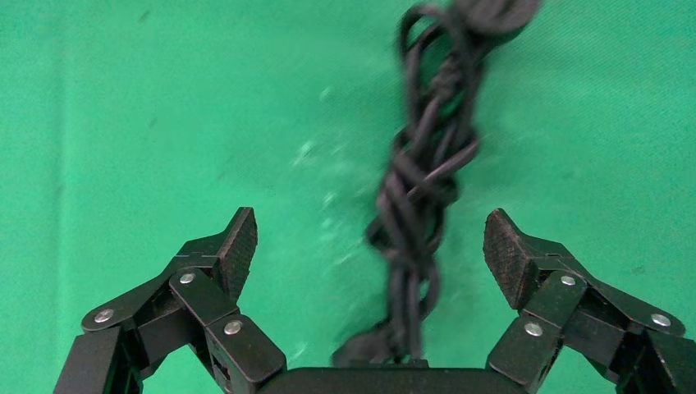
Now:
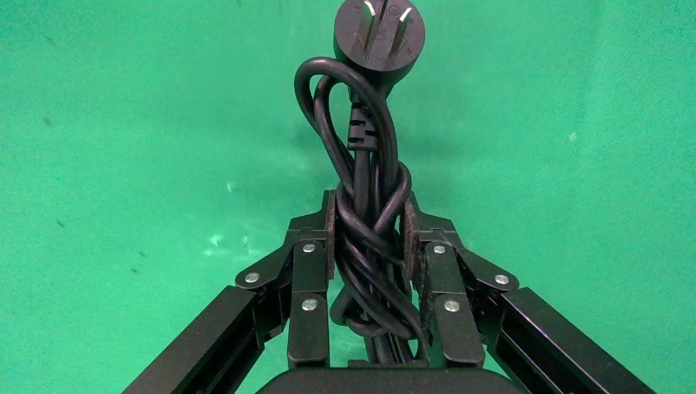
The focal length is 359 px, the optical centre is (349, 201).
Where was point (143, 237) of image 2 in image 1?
[232, 142]
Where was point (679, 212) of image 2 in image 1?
out of view
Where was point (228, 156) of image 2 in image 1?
[325, 59]
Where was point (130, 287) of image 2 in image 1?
[217, 193]
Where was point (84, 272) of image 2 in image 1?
[174, 175]
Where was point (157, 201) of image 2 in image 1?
[248, 104]
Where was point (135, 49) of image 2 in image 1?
out of view
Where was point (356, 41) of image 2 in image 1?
out of view
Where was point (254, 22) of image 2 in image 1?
out of view
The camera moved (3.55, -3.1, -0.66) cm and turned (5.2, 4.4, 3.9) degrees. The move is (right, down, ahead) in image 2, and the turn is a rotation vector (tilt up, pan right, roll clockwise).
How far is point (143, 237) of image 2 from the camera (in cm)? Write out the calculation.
Match in image 1: (232, 142)
Lens distortion: small
Corrected for the turn = (232, 142) rotated by (-5.2, -4.4, -3.9) degrees = (199, 183)
Disparity in x = 199 − 143 = 56 px
Pixels from centre = 199 − 349 = -150 px
Depth = (focal length × move right − pixels from centre × move ahead) / disparity = (359 × 3.55 − (-150) × (-0.66)) / 56 = (1274.45 − 99) / 56 = 1175.45 / 56 = 21.0 cm
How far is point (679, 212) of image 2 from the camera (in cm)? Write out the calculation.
Match in image 1: out of view, so can't triangulate
Estimated depth ≈ 20.5 cm
